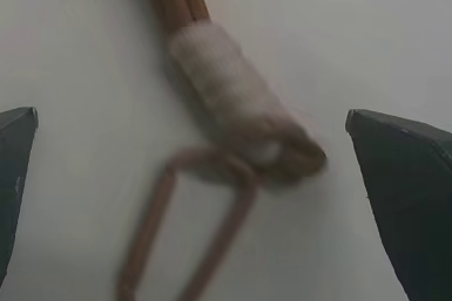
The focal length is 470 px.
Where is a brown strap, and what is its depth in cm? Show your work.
Position in the image: (195, 158)
Endpoints: (140, 224), (218, 263)
Size in pixels = √((218 - 140)² + (263 - 224)²) = 87 px
True size ≈ 1.8 cm
Distance from the camera = focal length × true size / size in pixels = 470 × 1.8 / 87 = 9.7 cm
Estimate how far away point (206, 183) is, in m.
0.10
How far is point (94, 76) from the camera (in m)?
0.11
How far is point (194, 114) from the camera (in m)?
0.11
